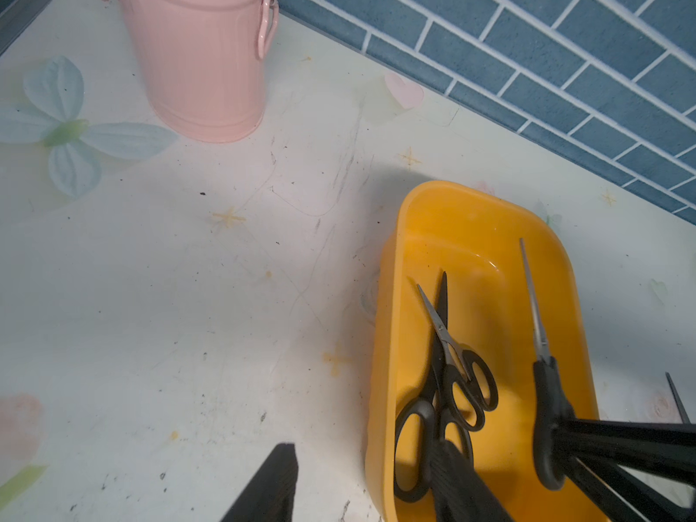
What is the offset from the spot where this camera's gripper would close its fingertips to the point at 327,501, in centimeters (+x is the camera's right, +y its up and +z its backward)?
(-1.9, -9.4, -9.5)

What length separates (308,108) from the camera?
1.011ft

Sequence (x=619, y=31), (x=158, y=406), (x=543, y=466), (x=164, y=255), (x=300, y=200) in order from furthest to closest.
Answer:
(x=619, y=31)
(x=300, y=200)
(x=164, y=255)
(x=158, y=406)
(x=543, y=466)

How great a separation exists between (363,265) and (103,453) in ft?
0.667

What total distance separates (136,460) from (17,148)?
0.710 feet

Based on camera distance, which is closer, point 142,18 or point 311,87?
point 142,18

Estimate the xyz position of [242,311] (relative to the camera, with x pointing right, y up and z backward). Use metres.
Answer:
(-0.077, -0.035, -0.218)

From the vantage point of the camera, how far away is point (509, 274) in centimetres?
28.3

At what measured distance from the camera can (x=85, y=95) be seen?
0.250 meters

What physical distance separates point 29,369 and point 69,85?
20.4 cm

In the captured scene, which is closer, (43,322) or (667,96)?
(43,322)

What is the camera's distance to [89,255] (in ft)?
0.677

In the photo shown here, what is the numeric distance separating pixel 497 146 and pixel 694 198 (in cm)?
38.2

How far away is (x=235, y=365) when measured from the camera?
0.204 metres

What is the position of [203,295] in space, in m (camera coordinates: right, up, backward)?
(-0.103, -0.024, -0.215)

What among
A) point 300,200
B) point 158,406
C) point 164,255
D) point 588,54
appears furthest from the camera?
point 588,54

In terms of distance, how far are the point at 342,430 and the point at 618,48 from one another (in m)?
0.478

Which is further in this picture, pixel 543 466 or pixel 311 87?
pixel 311 87

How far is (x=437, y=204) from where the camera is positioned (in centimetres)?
25.3

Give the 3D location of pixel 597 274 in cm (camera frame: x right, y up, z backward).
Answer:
(31.6, -1.6, -35.1)

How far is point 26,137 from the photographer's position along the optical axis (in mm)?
225

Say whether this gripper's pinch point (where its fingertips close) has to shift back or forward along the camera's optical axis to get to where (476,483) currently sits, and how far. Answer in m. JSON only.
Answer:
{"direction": "back", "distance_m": 0.025}

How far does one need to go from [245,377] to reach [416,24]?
40.2 cm

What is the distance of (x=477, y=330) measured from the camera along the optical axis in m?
0.264

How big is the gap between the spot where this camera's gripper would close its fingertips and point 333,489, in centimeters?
13.4

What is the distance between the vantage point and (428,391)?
0.741 ft

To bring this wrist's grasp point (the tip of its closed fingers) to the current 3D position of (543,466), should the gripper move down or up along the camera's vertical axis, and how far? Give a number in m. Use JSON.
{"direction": "down", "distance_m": 0.045}
